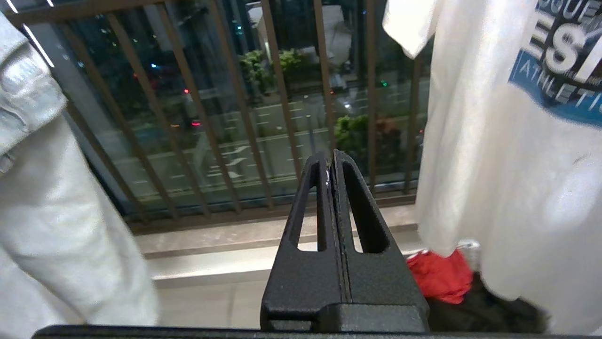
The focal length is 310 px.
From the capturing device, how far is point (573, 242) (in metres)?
0.447

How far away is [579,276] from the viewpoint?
0.466 meters

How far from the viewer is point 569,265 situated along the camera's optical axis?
470 mm

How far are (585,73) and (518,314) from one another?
1.981ft

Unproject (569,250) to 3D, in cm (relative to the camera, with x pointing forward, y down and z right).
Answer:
(45.8, 11.7, 40.5)

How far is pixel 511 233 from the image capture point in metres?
0.521

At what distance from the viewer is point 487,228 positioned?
0.598m

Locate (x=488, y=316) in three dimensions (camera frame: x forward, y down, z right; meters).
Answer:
(0.724, 0.342, 0.448)

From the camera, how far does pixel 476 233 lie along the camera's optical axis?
0.625 metres

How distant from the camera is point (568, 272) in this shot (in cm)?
47.6

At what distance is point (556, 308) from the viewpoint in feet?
1.704

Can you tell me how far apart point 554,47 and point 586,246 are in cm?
28.5

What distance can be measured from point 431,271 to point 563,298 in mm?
311

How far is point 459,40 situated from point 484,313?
2.070 ft
